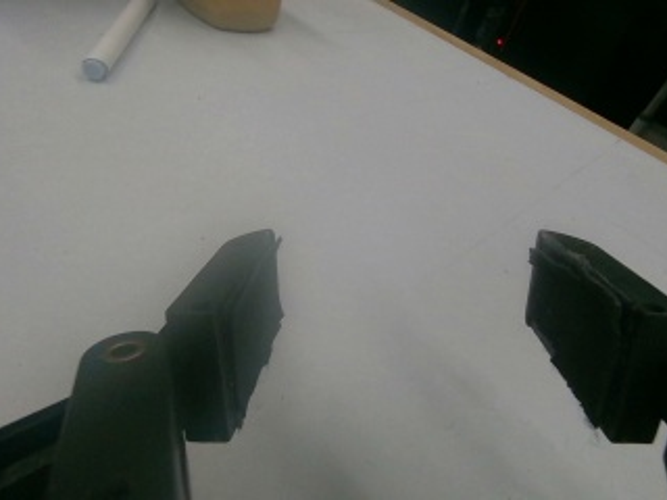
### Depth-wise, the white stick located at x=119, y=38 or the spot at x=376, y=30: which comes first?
the white stick located at x=119, y=38

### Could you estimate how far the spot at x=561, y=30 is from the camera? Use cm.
145.9 cm

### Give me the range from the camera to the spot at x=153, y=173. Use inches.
8.3 in

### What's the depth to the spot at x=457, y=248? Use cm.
21.8 cm

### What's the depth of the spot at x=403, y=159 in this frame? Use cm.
26.8 cm

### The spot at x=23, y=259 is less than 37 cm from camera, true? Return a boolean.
true

